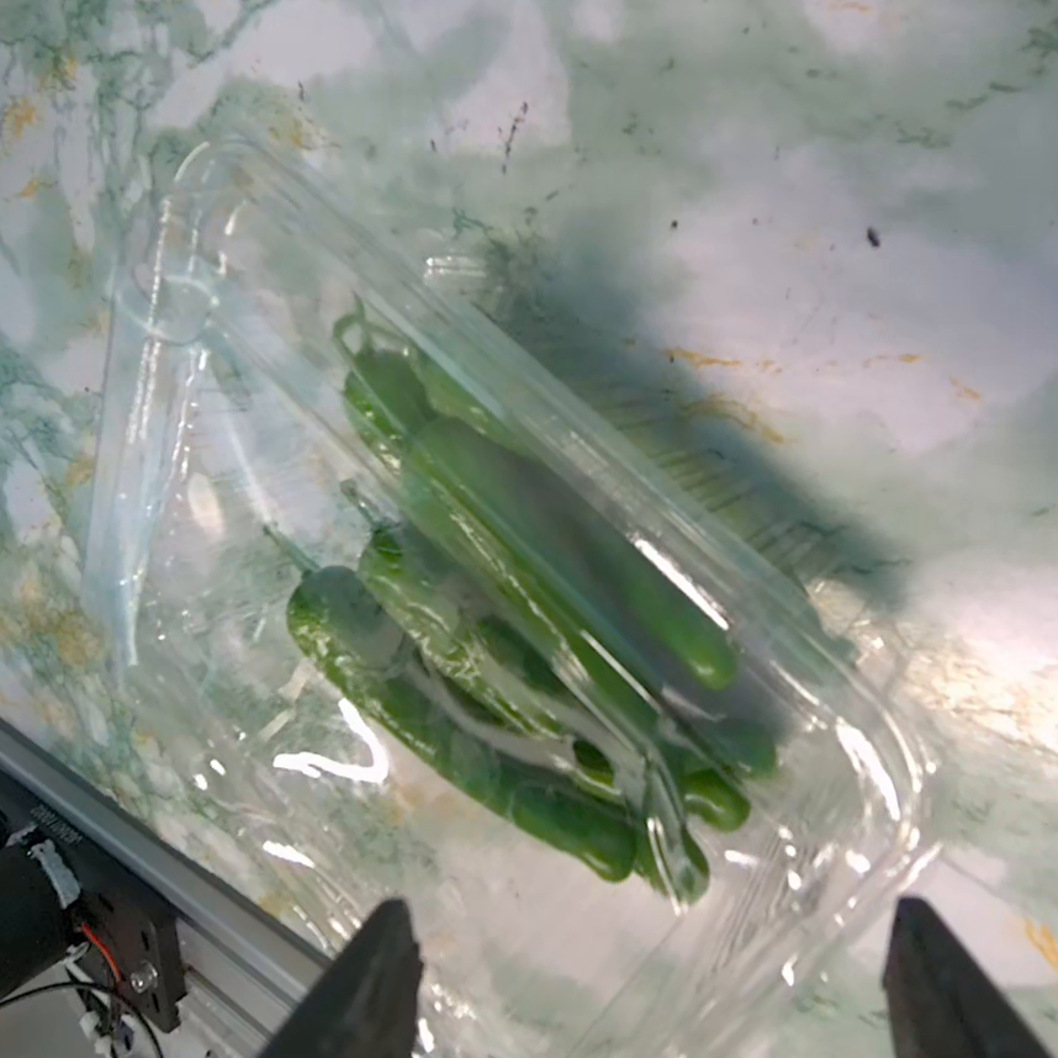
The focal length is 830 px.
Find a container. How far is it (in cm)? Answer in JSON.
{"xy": [454, 649], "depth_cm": 17.2}
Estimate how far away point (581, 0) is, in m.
0.166
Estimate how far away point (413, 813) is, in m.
0.247
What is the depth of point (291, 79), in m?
0.212
